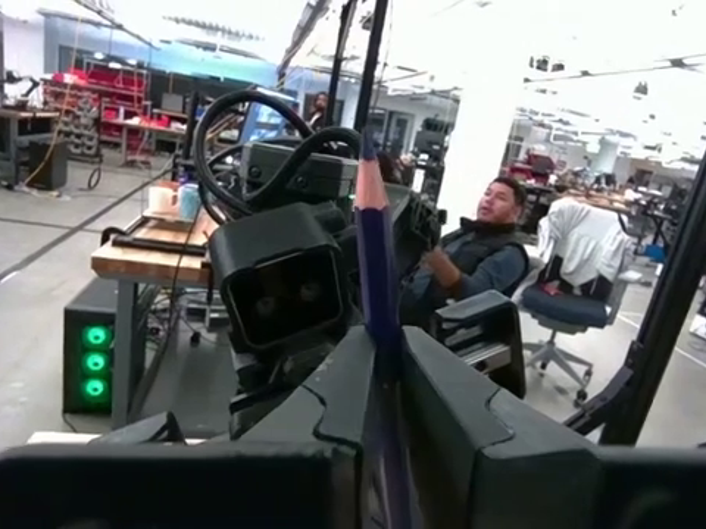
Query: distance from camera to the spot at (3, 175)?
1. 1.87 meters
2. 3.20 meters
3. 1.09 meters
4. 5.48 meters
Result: 4
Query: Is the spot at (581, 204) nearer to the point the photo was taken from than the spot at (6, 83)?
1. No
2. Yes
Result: 2
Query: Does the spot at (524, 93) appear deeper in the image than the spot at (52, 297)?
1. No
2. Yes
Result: 2
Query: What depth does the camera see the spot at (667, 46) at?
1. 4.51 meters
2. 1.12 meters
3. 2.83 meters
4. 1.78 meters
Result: 1
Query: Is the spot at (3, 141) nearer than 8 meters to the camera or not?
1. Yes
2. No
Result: 1
